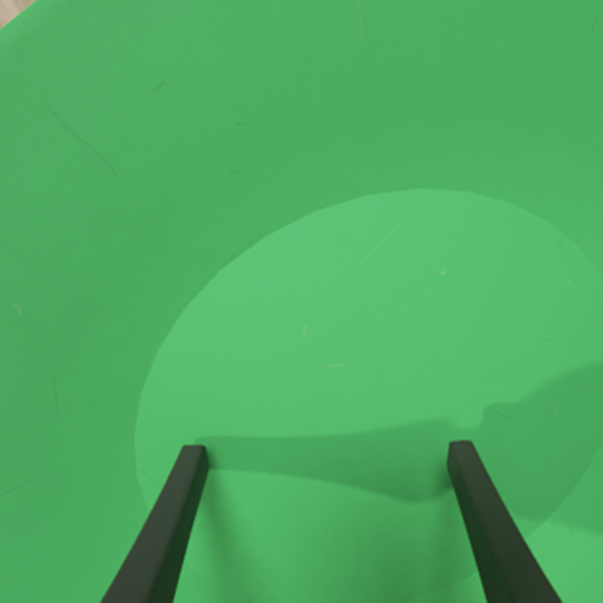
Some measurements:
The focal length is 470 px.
Looking at this frame, should the TCP go left to align with pixel (397, 263)? Yes or no?
Answer: No.
Checking alignment with pixel (460, 559): does the arm go left or right?
Answer: Right.
My camera shows the plate at (334, 287); should I move up or down in this frame to point straight at it?
Answer: Up.
Sideways adjustment for the plate at (334, 287) (centimeters)?
Answer: 0.2 centimeters to the right.
Left/right offset of pixel (339, 540) with respect to the end effector (centimeters)?
Answer: 0.4 centimeters to the right.
Distance the end effector must still advance to draw even with the plate at (334, 287) (centimeters)?
Answer: 1.1 centimeters.
